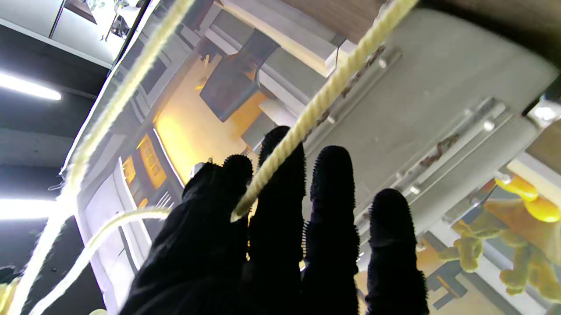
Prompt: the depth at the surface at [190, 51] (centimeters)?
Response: 76.2 cm

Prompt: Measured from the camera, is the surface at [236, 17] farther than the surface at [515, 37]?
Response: yes

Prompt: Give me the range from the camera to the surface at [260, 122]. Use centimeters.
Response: 58.0 cm

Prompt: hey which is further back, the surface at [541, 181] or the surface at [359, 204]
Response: the surface at [541, 181]

